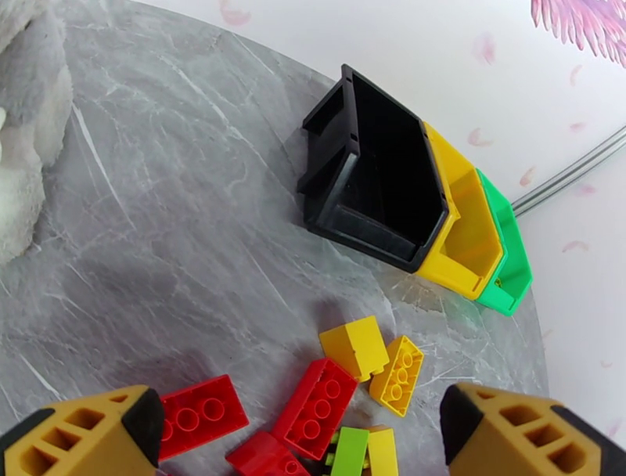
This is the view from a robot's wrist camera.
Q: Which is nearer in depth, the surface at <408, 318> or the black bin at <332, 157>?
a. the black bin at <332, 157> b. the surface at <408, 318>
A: a
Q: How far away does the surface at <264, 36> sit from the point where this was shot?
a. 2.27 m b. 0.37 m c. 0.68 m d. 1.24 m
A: b
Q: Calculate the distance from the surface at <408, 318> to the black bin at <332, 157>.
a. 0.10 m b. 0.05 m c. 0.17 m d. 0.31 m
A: c
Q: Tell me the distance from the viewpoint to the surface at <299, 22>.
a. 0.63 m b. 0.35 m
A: b
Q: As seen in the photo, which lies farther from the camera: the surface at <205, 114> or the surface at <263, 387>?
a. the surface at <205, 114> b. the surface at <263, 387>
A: a
